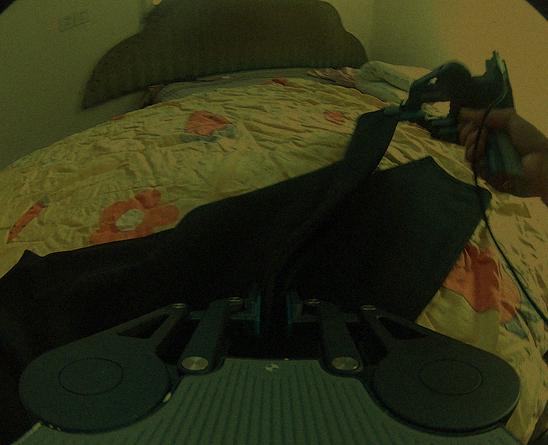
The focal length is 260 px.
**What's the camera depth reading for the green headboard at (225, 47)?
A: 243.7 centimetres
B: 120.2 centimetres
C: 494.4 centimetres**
B: 120.2 centimetres

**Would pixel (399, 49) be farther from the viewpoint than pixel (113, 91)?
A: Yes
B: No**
A: Yes

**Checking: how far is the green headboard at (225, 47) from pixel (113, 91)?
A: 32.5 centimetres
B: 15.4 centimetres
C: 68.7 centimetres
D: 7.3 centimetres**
C: 68.7 centimetres

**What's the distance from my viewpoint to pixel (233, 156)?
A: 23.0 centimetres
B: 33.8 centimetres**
B: 33.8 centimetres

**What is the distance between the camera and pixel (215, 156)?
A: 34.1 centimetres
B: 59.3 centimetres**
A: 34.1 centimetres

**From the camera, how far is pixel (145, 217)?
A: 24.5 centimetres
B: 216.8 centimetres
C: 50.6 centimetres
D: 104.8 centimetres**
A: 24.5 centimetres

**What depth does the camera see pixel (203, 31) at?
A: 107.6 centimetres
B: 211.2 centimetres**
A: 107.6 centimetres

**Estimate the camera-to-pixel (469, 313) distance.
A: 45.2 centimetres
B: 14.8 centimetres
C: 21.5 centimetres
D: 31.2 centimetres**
B: 14.8 centimetres

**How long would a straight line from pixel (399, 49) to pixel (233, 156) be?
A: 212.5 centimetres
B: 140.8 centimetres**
A: 212.5 centimetres

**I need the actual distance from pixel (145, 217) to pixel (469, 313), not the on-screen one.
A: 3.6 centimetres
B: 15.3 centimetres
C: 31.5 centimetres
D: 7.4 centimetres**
C: 31.5 centimetres

